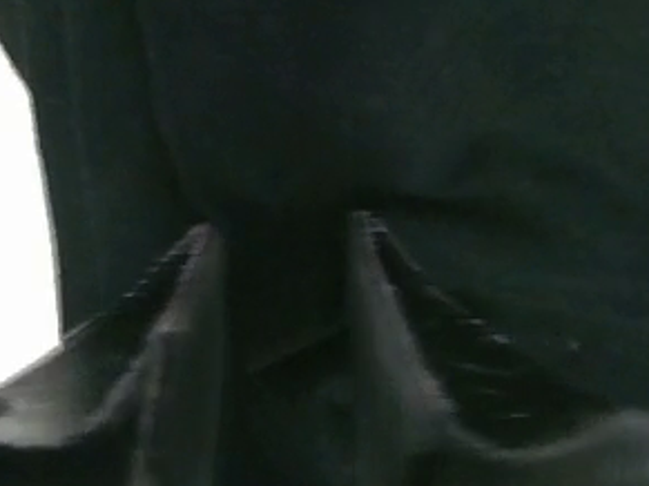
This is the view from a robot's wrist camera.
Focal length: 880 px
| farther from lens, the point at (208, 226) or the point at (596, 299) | the point at (596, 299) |
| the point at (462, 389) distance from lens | 8.3 cm |
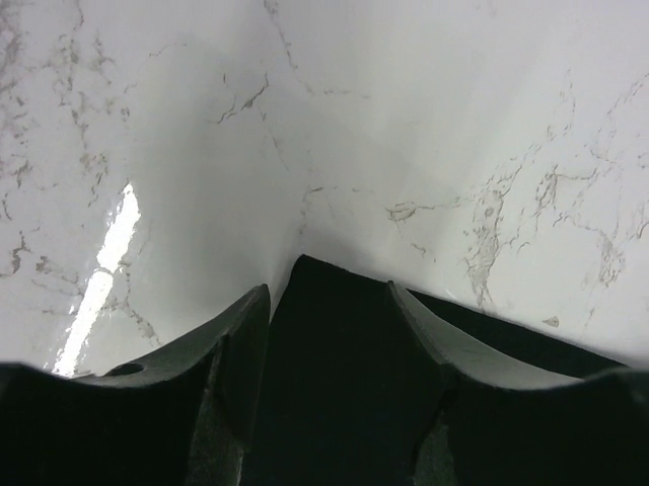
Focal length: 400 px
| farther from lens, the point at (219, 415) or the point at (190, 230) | the point at (190, 230) |
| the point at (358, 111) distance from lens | 14.5 cm |
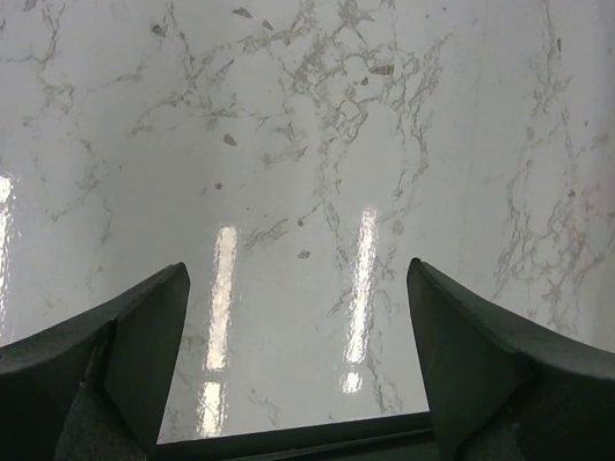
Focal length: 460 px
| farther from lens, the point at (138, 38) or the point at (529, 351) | the point at (138, 38) |
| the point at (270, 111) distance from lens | 33.4 cm |
